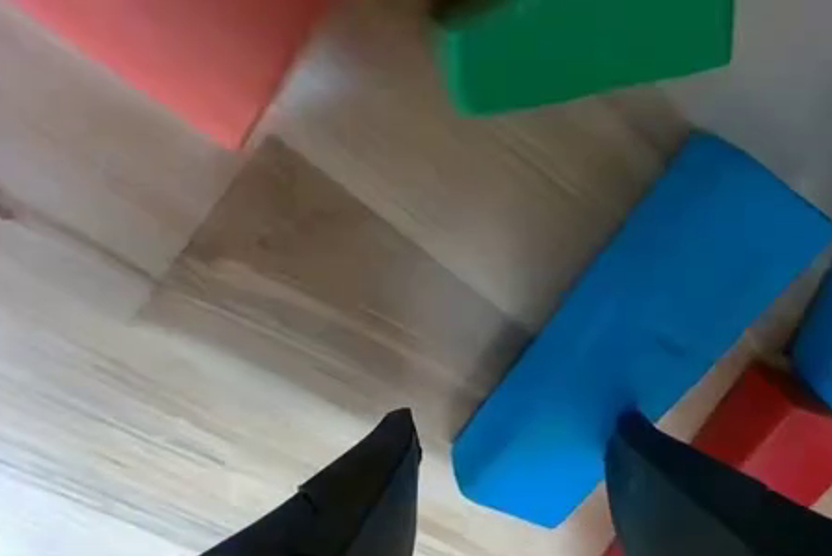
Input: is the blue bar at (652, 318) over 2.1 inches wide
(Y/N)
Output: N.
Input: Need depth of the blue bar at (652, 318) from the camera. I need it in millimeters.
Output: 103 millimeters.
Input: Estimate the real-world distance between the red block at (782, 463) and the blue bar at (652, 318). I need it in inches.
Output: 1.7 inches.
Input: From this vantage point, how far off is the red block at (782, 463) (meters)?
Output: 0.118 meters.
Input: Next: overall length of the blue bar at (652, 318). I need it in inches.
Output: 3.0 inches.
